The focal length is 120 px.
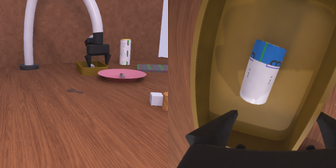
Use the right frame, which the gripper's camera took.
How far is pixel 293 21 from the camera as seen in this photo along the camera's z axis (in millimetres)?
91

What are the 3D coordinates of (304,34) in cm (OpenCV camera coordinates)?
(4.5, -4.7, 9.3)

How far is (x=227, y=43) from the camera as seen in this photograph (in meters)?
0.110

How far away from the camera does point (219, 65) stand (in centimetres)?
11.9

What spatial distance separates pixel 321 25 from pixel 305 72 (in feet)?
0.163

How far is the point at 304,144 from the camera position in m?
0.139

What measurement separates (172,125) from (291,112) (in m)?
0.208

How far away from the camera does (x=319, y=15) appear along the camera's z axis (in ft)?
0.274

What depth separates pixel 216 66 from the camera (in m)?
0.120

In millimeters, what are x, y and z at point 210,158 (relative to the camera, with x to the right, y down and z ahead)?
(-19, 30, 40)

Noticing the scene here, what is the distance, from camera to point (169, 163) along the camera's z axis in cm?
27.5

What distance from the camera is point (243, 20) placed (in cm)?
10.0

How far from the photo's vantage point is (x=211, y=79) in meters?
0.126

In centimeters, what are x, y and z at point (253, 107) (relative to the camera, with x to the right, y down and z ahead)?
(0.1, 2.6, 12.8)
